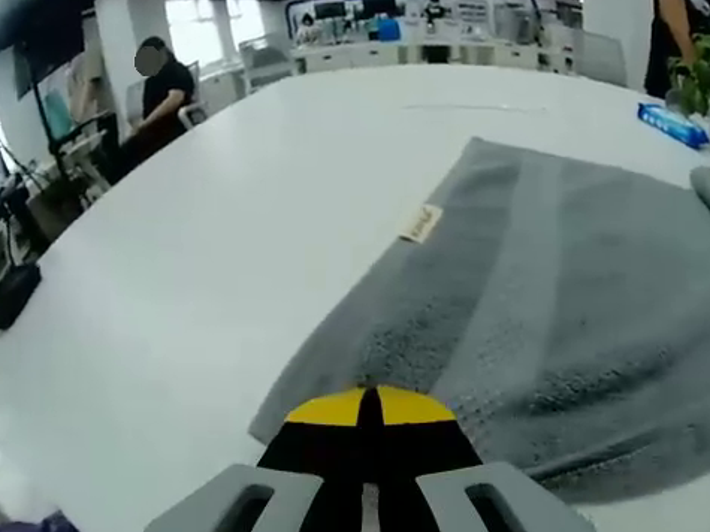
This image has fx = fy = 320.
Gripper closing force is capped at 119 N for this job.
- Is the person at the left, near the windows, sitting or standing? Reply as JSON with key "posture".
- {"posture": "sitting"}
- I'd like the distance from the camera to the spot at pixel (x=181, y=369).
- Close to 150 millimeters.
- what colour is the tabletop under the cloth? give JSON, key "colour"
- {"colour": "white"}
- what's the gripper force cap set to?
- The gripper closing force is capped at 119 N.
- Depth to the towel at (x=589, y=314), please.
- 126 millimeters from the camera.
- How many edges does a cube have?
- 12 edges
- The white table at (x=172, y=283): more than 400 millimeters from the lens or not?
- Nope.
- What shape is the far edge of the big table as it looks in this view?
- curved, rounded
